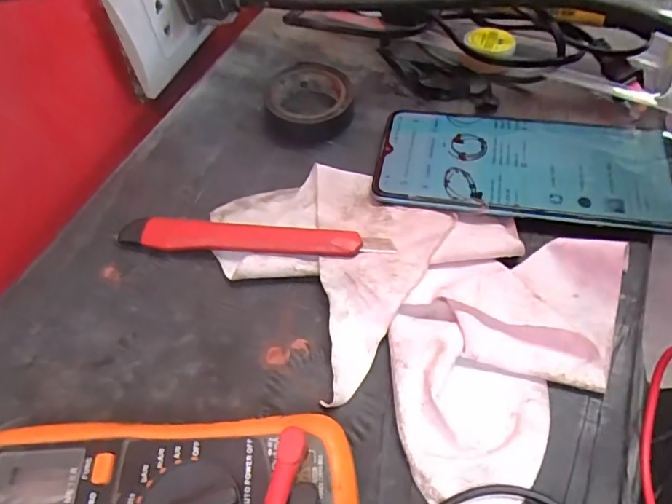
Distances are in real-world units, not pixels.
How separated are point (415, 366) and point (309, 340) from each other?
5.2 centimetres

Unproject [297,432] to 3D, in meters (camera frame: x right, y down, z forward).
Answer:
(-0.014, 0.064, 0.180)

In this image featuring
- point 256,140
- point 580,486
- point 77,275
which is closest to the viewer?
point 580,486

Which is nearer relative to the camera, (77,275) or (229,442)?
(229,442)

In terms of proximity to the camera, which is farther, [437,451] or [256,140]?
[256,140]

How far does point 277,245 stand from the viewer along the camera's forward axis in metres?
0.259

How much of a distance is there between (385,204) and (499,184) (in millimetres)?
62

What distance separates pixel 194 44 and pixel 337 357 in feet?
0.843

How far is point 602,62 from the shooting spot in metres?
0.311

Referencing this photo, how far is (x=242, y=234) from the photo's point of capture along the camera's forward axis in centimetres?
26.5

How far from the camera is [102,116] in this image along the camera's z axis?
0.315 meters

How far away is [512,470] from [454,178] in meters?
0.148

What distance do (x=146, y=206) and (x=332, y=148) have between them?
0.114 metres

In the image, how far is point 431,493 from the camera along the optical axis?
7.80 inches

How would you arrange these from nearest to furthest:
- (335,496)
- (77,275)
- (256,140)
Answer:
(335,496), (77,275), (256,140)

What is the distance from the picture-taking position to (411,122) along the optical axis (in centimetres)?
30.6

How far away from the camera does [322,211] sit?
278 millimetres

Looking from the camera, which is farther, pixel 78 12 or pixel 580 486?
pixel 78 12

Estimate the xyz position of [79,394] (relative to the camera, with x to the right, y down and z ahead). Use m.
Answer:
(-0.116, 0.065, 0.230)

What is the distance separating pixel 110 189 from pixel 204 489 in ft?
0.613

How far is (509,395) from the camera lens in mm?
217

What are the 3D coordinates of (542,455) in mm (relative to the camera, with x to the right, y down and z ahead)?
(82, 81, 200)

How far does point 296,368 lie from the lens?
23.3 cm
